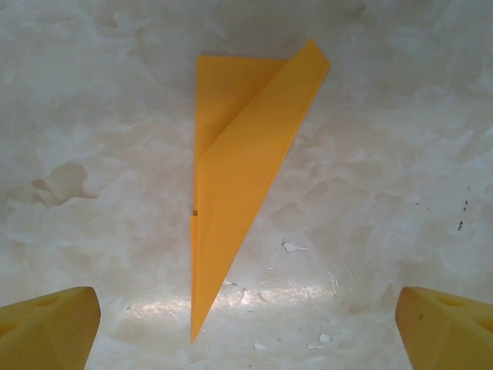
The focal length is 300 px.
Question: To center the orange paper seen at 254,102 on the gripper's axis, what sideways and vertical motion is required?
[A] right 0 cm, down 4 cm [B] right 0 cm, up 4 cm
Answer: [B] right 0 cm, up 4 cm

Question: How far does the hand need to go straight ahead to be even with the orange paper seen at 254,102?
[A] 12 cm [B] 6 cm
Answer: [A] 12 cm

